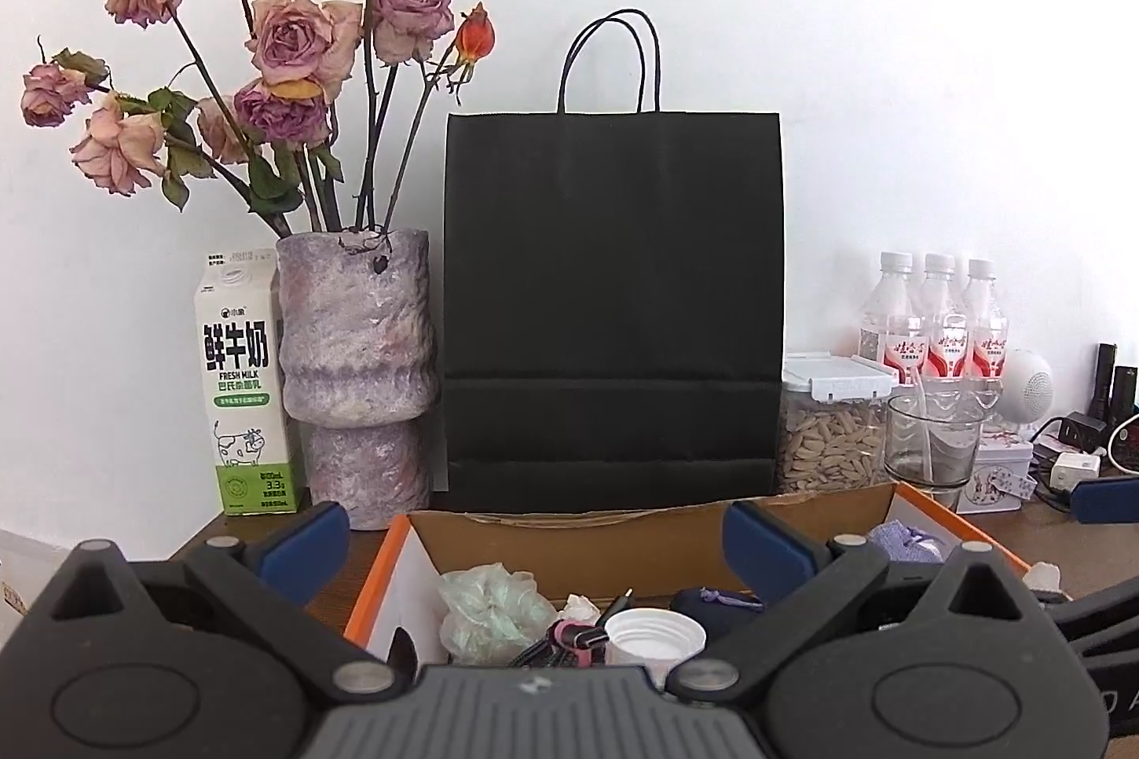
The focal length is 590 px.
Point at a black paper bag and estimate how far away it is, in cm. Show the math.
Location: (613, 251)
Edges: (444, 260), (782, 260)
Span in pixels = 782 − 444 = 338 px
True span ≈ 24.7 cm
Distance = focal length × true span ÷ span in pixels = 590 × 24.7 ÷ 338 = 43.1 cm
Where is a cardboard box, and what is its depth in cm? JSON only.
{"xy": [657, 553], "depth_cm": 33.9}
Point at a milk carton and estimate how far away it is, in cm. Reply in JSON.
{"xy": [238, 312], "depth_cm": 44.4}
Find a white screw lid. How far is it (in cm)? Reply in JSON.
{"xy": [936, 262], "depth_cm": 47.9}
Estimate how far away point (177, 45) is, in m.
0.49
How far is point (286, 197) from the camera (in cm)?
40.4
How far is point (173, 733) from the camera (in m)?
0.04
